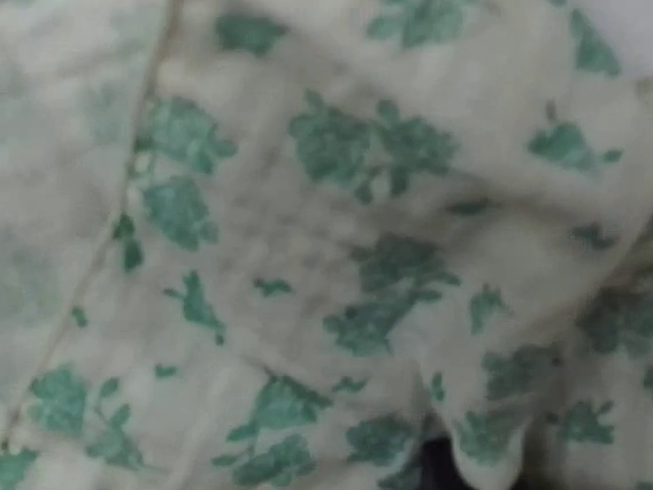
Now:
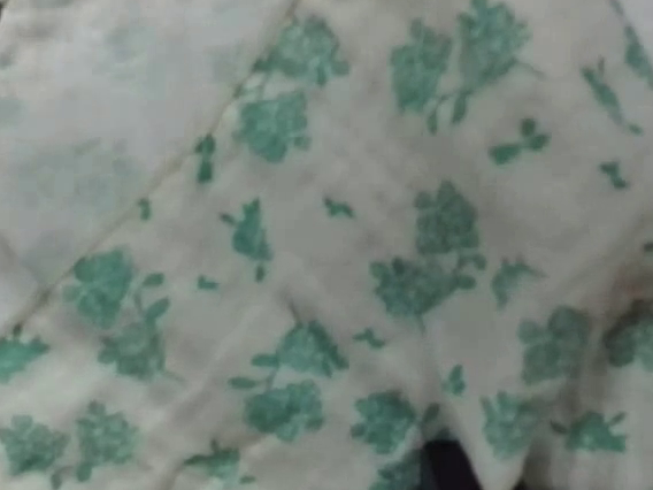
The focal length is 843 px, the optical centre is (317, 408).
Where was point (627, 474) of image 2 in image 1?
moved
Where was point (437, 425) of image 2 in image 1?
moved
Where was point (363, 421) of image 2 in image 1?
moved
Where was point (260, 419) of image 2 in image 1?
moved
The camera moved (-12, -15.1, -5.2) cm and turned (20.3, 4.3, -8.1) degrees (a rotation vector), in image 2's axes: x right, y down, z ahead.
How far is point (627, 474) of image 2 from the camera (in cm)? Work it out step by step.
Match in image 1: it moved, so can't triangulate
Estimated depth: about 15.2 cm
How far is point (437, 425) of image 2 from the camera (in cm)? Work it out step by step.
Match in image 1: it moved, so can't triangulate
Estimated depth: about 15.8 cm
